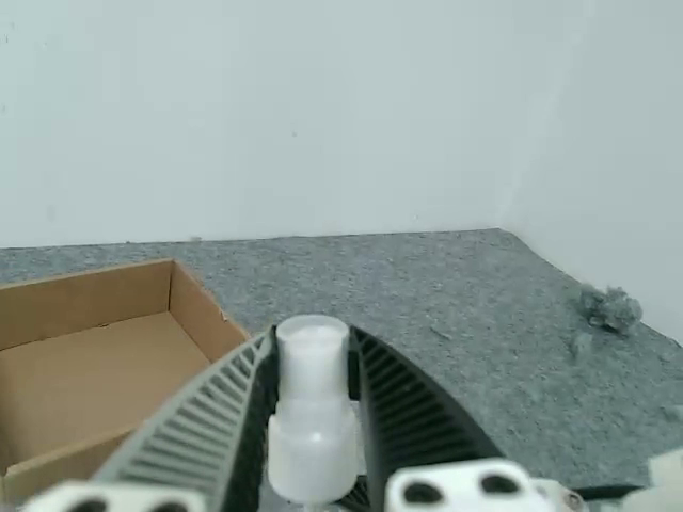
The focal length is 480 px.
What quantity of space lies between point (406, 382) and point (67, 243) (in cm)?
48.2

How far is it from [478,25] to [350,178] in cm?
23.7

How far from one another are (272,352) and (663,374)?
0.575 metres

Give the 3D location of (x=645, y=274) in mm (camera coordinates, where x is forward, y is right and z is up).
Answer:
(648, 408, -20)

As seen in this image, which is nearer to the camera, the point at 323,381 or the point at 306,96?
the point at 323,381

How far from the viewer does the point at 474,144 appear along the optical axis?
69.9 centimetres

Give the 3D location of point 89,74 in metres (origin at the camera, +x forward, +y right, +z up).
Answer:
(0.418, -0.218, 0.161)

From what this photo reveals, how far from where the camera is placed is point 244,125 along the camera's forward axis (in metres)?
0.517

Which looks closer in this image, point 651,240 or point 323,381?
point 323,381

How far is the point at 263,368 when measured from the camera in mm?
111

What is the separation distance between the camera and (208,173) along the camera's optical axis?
52.6cm

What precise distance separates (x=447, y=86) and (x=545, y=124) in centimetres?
22.0

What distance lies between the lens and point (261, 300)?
449 millimetres

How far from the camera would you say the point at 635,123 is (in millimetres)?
640

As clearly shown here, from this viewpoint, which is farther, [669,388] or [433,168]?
[433,168]

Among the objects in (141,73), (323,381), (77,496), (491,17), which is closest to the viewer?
(77,496)

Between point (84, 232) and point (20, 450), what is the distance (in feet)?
0.838

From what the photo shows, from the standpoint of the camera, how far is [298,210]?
612 mm

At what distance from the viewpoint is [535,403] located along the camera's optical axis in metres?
0.424

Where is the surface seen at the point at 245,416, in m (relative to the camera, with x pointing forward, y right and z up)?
(0.092, -0.018, -0.030)

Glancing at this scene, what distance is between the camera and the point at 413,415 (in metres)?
0.091

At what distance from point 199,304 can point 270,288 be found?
0.299 feet

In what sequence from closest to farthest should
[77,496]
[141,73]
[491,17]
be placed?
[77,496]
[141,73]
[491,17]
